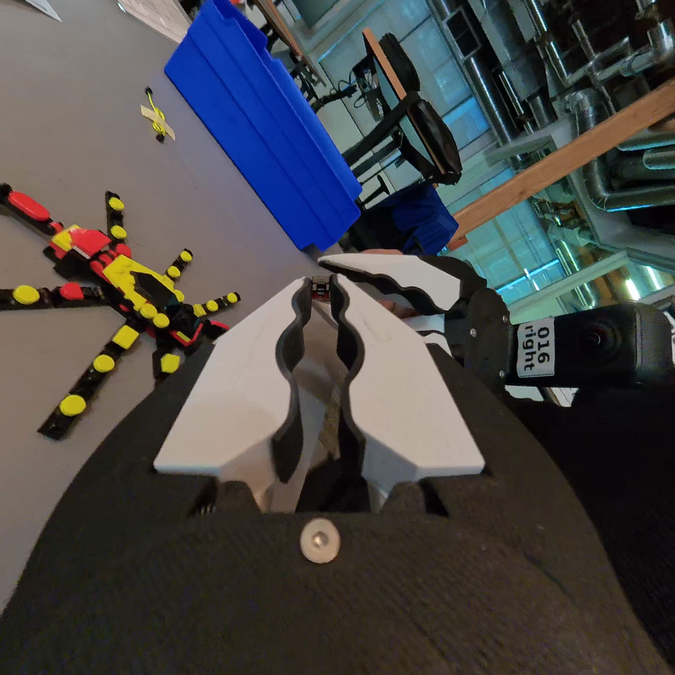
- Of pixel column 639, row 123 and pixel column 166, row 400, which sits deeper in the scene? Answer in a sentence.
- Out of pixel column 639, row 123 and pixel column 166, row 400, the one further from the camera is pixel column 639, row 123.
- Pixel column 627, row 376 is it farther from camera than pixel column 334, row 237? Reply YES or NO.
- NO
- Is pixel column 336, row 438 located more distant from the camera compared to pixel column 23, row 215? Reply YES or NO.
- YES
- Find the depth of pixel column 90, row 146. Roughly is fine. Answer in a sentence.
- Along the camera's viewing axis, pixel column 90, row 146 is 0.21m out.
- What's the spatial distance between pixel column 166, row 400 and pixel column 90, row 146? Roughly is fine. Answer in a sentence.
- The Euclidean distance from pixel column 166, row 400 to pixel column 90, row 146 measures 0.24m.
